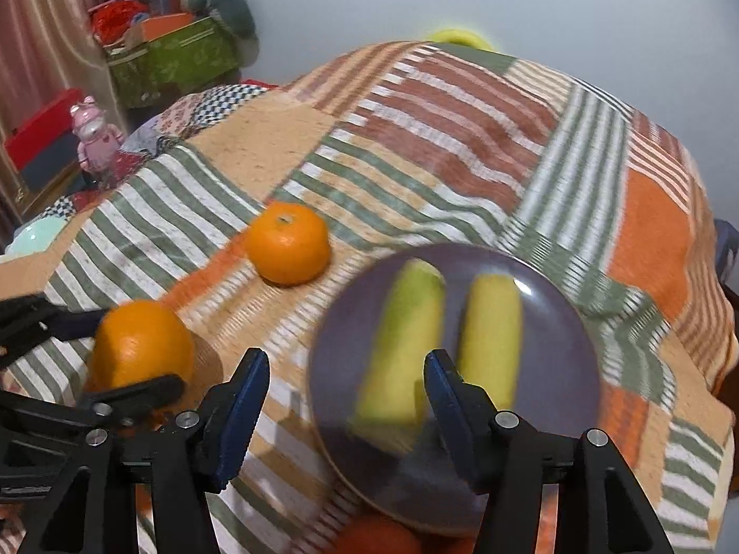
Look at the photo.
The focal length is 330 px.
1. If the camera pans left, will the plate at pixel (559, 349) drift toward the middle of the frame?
no
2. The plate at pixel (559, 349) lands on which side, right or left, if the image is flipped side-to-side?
left
